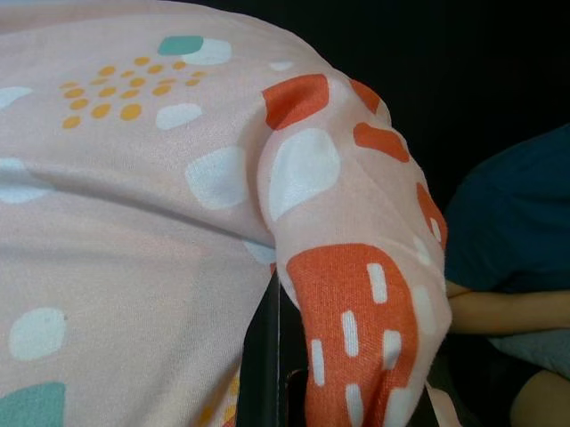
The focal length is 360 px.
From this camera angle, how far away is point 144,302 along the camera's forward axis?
0.099 m

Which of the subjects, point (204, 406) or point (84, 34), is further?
point (84, 34)

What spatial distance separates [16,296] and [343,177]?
3.69 inches

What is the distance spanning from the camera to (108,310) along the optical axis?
9.7 cm

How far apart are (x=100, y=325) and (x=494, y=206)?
56.9cm

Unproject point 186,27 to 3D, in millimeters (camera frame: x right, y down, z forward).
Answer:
(-44, -81, 159)

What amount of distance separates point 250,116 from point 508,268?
568mm

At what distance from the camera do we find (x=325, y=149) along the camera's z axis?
94mm

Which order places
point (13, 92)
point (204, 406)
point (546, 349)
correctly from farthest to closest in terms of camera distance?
point (546, 349) > point (13, 92) > point (204, 406)

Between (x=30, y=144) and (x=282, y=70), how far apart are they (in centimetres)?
8.6

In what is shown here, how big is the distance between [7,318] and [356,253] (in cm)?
9.4

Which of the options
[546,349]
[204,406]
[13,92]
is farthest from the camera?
[546,349]

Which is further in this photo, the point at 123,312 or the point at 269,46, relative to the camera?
the point at 269,46

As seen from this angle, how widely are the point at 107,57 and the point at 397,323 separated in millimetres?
154

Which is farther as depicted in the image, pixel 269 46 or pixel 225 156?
pixel 269 46

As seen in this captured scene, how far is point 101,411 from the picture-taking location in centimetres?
8.5

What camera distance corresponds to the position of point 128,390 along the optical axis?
0.088 meters

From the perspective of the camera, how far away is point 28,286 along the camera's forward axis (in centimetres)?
10.0

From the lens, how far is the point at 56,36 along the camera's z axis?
159mm

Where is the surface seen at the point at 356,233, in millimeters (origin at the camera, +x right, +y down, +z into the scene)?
(14, 5, 72)

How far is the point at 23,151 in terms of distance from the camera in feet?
0.375

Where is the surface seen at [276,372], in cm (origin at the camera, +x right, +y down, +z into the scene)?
(-0.2, 2.8, 6.3)

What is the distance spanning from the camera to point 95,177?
11.0cm
